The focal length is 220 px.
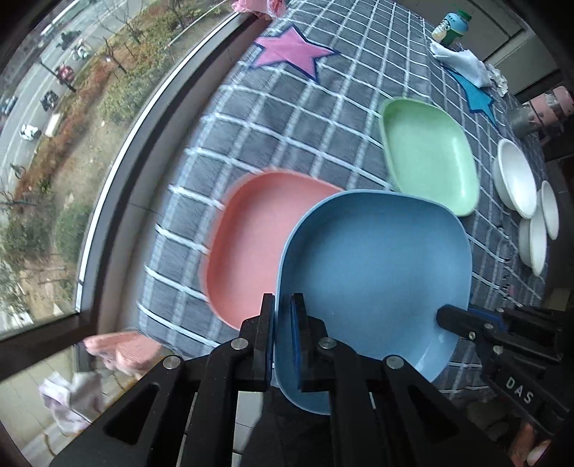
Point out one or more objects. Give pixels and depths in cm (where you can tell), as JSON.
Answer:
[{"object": "grey checked cloth", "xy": [287, 125], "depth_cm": 22.3}, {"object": "pink plate", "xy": [250, 236]}, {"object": "blue plate", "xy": [377, 272], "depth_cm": 14.2}, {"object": "green plate", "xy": [426, 172], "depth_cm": 23.2}, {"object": "small bottle", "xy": [452, 28]}, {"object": "crumpled cloth", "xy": [462, 64]}]

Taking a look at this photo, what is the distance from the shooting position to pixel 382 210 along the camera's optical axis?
0.136 m

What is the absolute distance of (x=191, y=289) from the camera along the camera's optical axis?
20.6 centimetres

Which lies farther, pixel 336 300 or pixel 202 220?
pixel 202 220

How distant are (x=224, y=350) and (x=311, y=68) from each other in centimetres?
29.1

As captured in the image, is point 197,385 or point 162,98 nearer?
point 197,385

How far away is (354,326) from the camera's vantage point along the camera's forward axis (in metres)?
0.142

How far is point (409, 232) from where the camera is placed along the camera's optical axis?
14.1 cm

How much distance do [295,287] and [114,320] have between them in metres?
0.913

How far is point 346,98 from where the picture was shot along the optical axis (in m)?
0.227

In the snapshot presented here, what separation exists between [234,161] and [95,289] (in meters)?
0.750

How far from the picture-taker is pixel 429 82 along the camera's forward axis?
0.776ft

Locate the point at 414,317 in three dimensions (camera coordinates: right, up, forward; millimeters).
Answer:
(105, -58, 144)

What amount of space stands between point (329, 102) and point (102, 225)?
0.742 meters

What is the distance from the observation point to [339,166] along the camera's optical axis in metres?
0.228

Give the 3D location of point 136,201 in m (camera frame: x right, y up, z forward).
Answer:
(-0.504, 0.148, 0.634)

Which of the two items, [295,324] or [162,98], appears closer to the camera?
[295,324]

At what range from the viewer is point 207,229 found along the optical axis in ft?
0.690
